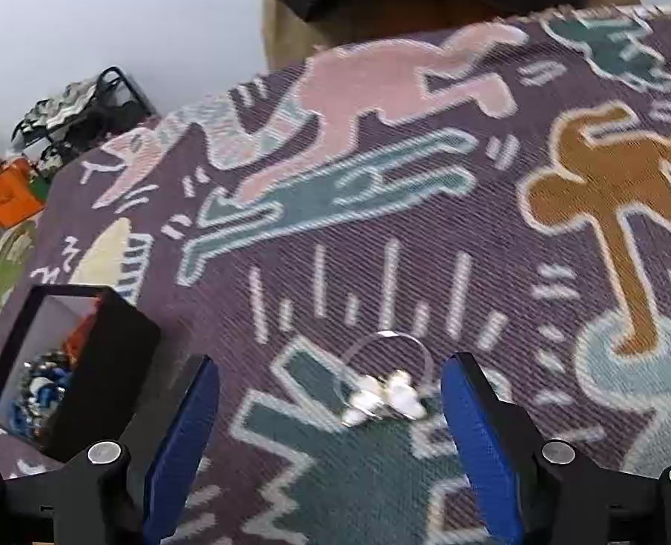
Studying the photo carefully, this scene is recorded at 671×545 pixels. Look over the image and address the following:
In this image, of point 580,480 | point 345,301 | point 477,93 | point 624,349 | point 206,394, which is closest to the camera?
point 580,480

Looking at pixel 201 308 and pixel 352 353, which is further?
pixel 201 308

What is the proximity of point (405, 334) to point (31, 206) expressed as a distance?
257.9cm

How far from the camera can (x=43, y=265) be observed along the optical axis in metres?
0.420

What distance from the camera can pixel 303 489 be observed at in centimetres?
21.4

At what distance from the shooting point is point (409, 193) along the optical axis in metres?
0.301

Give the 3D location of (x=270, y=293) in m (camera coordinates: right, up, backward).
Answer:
(-0.042, -0.014, -0.295)

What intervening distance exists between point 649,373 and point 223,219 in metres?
0.311

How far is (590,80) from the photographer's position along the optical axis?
29.8 centimetres

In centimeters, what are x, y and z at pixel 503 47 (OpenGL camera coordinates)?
(14.5, 19.1, -33.9)

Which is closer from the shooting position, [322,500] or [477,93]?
[322,500]

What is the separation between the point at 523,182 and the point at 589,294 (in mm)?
89

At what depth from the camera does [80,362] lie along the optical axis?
239 mm

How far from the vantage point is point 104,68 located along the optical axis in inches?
64.06

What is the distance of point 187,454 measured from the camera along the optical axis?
0.090 m

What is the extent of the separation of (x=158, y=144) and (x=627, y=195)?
43.9 centimetres

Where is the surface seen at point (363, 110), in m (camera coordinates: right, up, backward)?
(0.024, 0.137, -0.372)

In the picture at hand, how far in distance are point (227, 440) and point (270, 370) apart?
49 millimetres

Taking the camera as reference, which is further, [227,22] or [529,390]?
[227,22]

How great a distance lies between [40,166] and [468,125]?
6.940ft

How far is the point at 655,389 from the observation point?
176 millimetres

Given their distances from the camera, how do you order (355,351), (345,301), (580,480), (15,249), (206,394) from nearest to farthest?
(580,480) < (206,394) < (355,351) < (345,301) < (15,249)

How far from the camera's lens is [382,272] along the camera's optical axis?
274 mm
